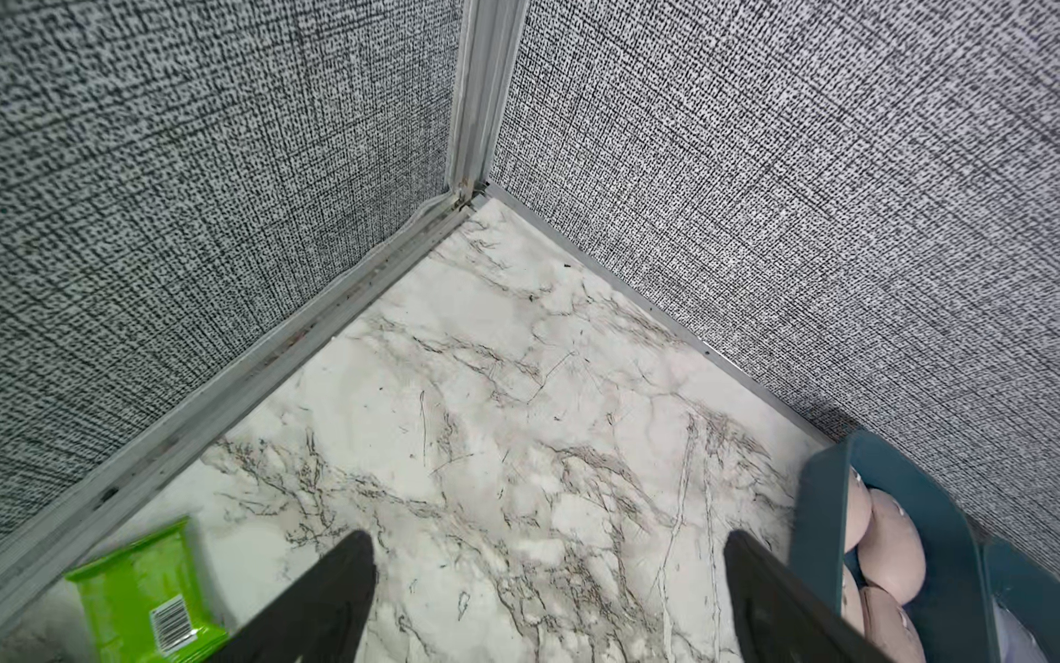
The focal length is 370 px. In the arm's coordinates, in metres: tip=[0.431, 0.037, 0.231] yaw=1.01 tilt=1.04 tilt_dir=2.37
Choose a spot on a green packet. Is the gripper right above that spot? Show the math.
Green packet: at (144, 586)
Spot straight below the gripper: (440, 563)
Error right in the picture: about -0.164 m
Error up in the picture: about -0.012 m
Picture right, in the arm's axes = (cos(yaw), sin(yaw)) = (cos(1.01), sin(1.01)) = (0.532, 0.847)
Picture up, in the arm's axes = (-sin(yaw), cos(yaw)) = (-0.847, 0.532)
Move = error right * picture right + error up * picture up = -0.164 * (0.532, 0.847) + (-0.012) * (-0.847, 0.532) = (-0.077, -0.145) m
Goal = tip + move = (0.431, 0.037) + (-0.077, -0.145) = (0.354, -0.108) m
Length of the move = sqrt((-0.077)^2 + (-0.145)^2) = 0.164 m
Lined up (within 0.02 m)? 0.164 >= 0.02, so no
